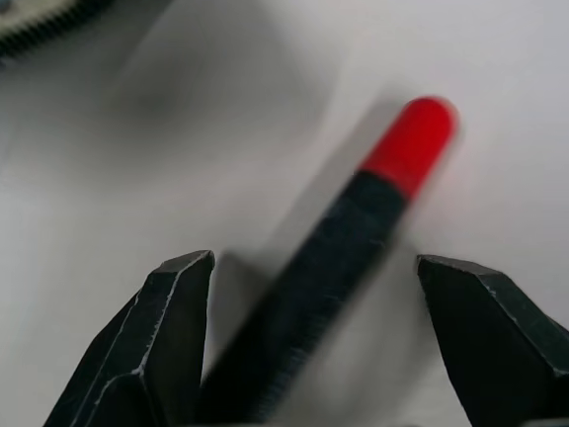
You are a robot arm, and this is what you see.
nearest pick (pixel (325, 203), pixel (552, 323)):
pixel (552, 323)
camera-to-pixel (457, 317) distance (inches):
3.2
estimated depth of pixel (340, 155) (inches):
4.8
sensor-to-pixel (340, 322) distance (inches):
4.1
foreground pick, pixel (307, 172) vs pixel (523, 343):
pixel (523, 343)
